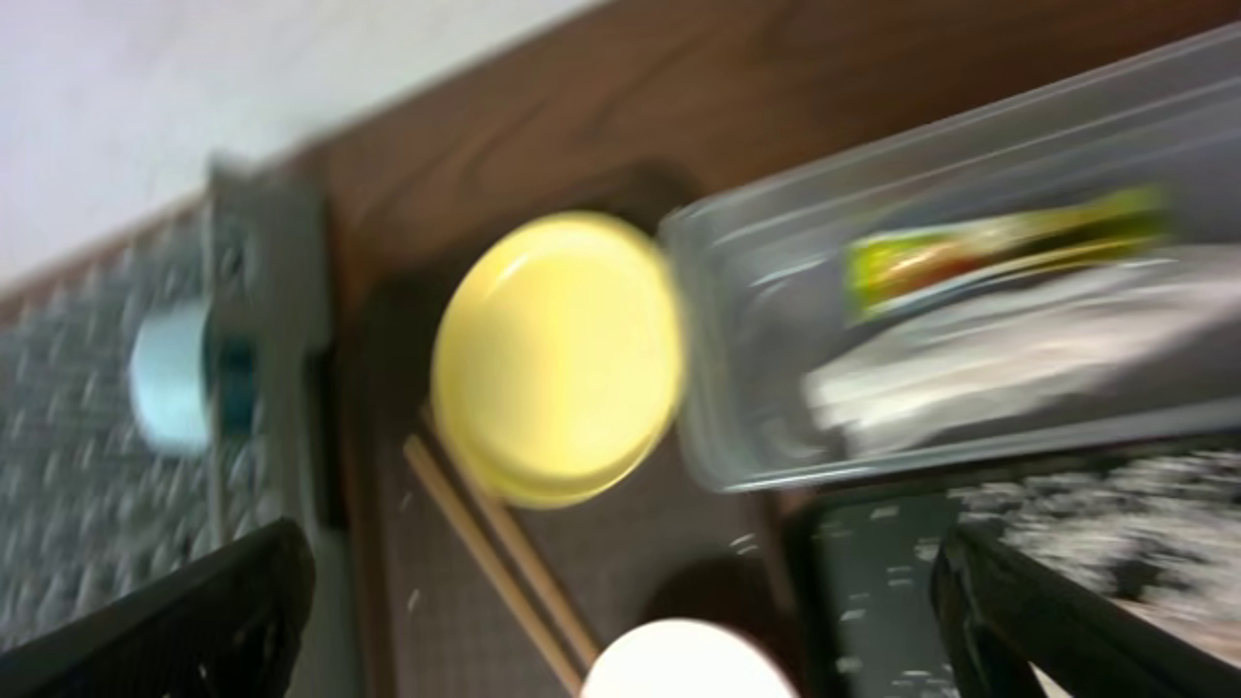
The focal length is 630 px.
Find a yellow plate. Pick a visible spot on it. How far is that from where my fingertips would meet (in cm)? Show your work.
Where the fingertips would meet: at (613, 577), depth ≈ 9.5 cm
Yellow plate: at (557, 371), depth ≈ 42.3 cm
Forward = object depth - fingertip depth = 42.3 - 9.5 = 32.8 cm
Right of the fingertips ≈ -3.8 cm
Down from the fingertips ≈ -1.8 cm
Distance = √(forward² + right² + down²) = √(32.8² + (-3.8)² + (-1.8)²) = 33.1 cm
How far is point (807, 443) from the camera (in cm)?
34.3
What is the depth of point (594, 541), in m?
0.393
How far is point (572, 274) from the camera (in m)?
0.429
